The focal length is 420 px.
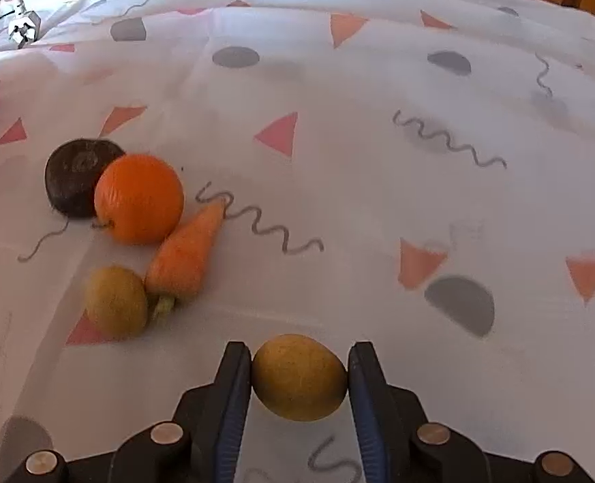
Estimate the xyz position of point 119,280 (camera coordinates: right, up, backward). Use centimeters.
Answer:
(-6.4, -1.4, -14.1)

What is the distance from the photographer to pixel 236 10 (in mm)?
251

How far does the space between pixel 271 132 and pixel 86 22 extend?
0.255 meters

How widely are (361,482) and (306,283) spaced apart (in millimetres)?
77

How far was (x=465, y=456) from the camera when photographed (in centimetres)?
6.8

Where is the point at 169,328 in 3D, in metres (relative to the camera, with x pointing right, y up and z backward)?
(-0.048, -0.033, -0.151)

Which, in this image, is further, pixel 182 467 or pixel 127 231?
pixel 127 231

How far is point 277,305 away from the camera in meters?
0.157

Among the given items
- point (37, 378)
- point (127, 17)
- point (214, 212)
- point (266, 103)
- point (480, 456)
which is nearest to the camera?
point (480, 456)

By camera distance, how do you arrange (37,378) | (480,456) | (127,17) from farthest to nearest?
(127,17) > (37,378) > (480,456)

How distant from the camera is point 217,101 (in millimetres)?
227

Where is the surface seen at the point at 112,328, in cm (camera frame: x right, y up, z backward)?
(-6.7, -3.1, -13.8)

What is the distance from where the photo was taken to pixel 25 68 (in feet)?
0.859

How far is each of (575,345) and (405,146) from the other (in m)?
0.127

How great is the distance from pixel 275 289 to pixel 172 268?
4.0 cm

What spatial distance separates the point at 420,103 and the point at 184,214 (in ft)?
0.479

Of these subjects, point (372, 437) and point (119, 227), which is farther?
point (119, 227)

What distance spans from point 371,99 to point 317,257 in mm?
112

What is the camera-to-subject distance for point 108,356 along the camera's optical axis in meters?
0.143

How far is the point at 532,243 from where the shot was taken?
0.170 m

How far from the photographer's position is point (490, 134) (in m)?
0.211

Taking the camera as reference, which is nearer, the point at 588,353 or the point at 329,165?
the point at 588,353

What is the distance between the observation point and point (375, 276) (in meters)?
0.162
